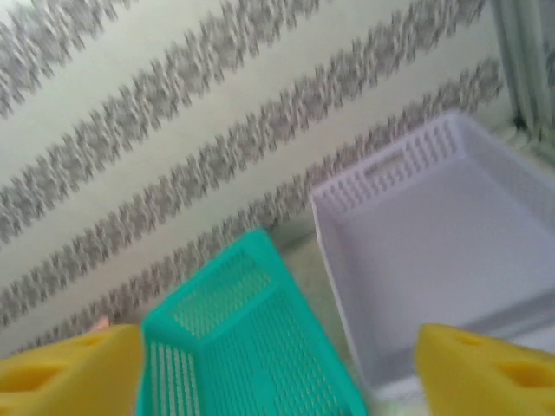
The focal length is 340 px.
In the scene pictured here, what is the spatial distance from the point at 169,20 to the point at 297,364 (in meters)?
0.475

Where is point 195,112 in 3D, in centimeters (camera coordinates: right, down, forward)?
(-12.0, -14.6, 49.8)

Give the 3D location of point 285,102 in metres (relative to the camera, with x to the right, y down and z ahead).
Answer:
(0.012, -0.162, 0.506)

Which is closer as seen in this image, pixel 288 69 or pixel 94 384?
pixel 94 384

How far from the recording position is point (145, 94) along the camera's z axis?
1.556 feet

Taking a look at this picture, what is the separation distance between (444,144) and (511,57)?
0.146 metres

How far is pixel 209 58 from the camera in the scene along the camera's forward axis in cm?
45.7

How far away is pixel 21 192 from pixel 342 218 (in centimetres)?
52.4

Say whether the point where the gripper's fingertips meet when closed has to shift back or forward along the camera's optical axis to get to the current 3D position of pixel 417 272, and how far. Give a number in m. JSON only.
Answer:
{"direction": "forward", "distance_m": 0.352}

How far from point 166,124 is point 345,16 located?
0.291 metres

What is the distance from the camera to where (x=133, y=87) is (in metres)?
0.466

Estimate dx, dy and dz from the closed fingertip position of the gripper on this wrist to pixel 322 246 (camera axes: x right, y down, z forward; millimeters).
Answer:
(61, 13, 380)

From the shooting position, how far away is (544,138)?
0.508 m

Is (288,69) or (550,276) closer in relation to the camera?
(550,276)

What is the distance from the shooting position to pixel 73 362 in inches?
2.74

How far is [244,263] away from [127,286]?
29.1cm

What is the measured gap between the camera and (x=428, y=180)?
0.536 metres

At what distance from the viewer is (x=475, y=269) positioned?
0.406 metres

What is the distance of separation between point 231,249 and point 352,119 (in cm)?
28.0

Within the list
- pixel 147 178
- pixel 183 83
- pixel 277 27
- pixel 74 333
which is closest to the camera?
pixel 277 27

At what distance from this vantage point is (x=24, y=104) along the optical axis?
1.516 ft

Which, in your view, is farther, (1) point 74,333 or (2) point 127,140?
(1) point 74,333

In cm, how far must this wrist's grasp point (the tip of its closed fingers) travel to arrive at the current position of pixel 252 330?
47.3

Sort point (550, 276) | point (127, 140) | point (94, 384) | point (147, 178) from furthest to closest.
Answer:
point (147, 178) → point (127, 140) → point (550, 276) → point (94, 384)

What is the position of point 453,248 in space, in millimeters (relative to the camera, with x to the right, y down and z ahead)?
(228, 47, 439)

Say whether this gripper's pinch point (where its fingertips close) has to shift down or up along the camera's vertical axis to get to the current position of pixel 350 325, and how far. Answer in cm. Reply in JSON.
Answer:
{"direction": "down", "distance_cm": 9.5}

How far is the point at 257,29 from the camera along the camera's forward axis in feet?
1.451
